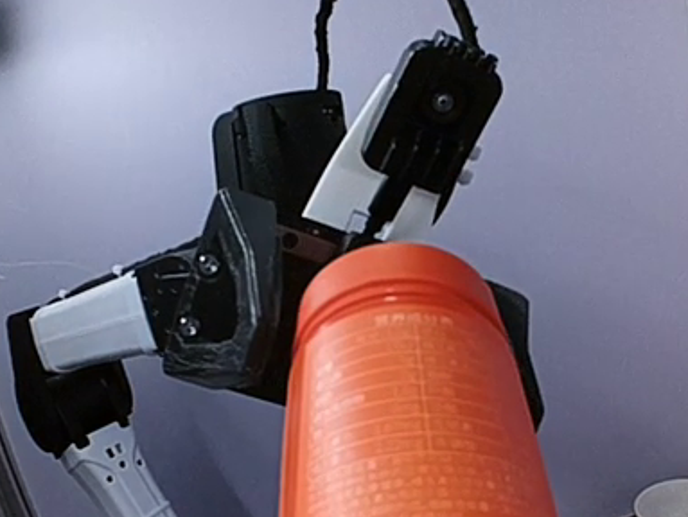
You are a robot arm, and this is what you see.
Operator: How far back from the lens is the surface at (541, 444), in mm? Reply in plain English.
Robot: In camera coordinates, the surface at (541, 444) has a depth of 744 mm.
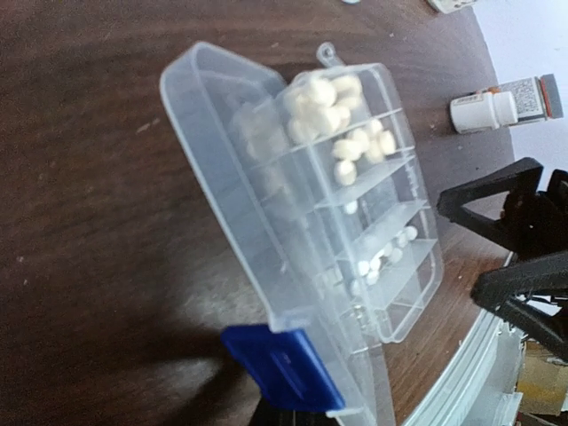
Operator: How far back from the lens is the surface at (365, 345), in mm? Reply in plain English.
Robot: In camera coordinates, the surface at (365, 345) has a depth of 133 mm.
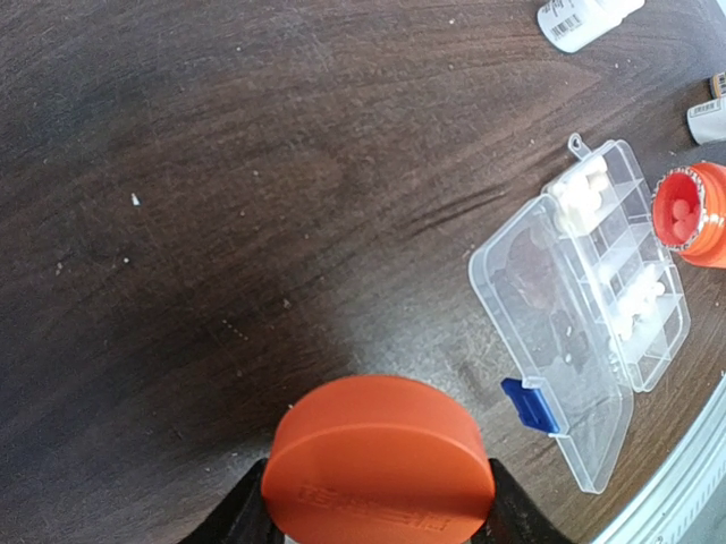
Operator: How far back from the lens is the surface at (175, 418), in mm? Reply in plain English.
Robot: In camera coordinates, the surface at (175, 418) has a depth of 119 mm.
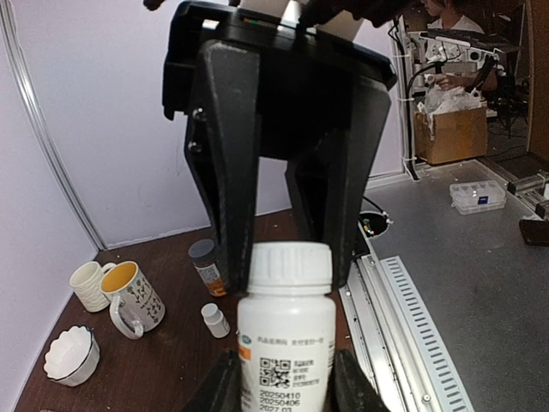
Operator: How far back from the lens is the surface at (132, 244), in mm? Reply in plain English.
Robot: In camera coordinates, the surface at (132, 244) has a depth of 797 mm.
